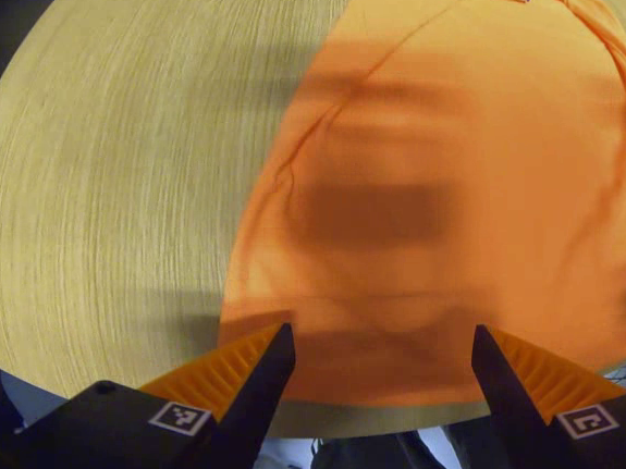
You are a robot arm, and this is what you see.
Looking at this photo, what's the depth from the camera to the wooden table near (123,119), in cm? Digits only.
20.1
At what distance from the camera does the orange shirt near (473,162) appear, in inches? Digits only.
7.3
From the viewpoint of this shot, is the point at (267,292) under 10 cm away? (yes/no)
No
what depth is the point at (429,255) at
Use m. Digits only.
0.177
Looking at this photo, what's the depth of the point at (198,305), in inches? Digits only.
7.1
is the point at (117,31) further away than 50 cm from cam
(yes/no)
No
